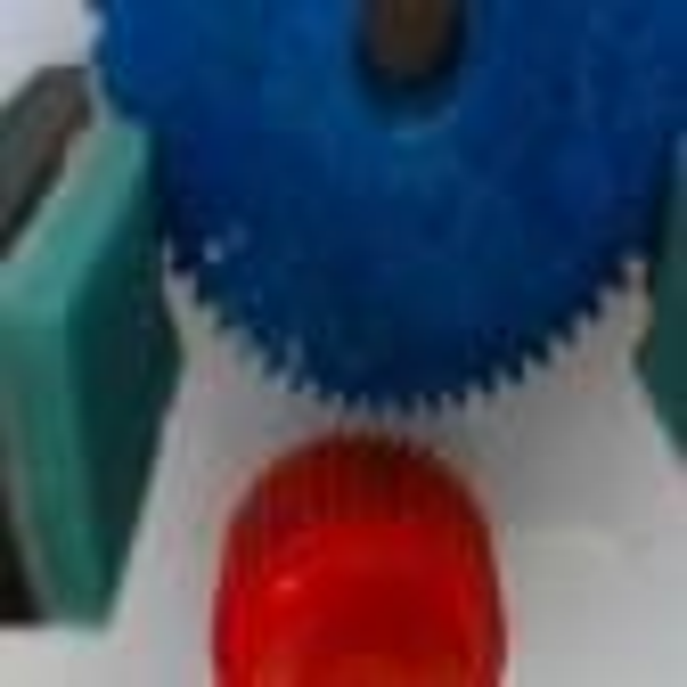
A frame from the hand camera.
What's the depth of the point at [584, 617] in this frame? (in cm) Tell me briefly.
Maybe 31.2 cm.
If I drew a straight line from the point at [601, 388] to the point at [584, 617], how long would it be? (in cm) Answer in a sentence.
It comes to 14.3 cm.
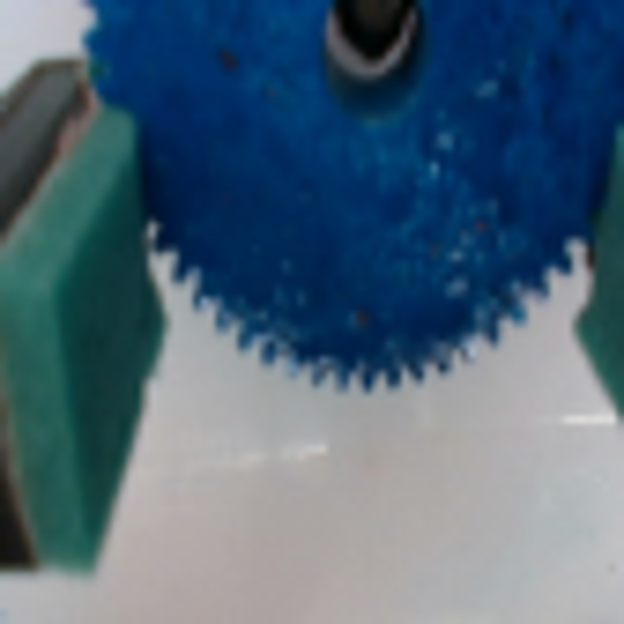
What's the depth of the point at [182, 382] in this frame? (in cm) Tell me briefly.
Maybe 30.0 cm.
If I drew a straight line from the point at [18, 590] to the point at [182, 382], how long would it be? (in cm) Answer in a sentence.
It comes to 21.4 cm.
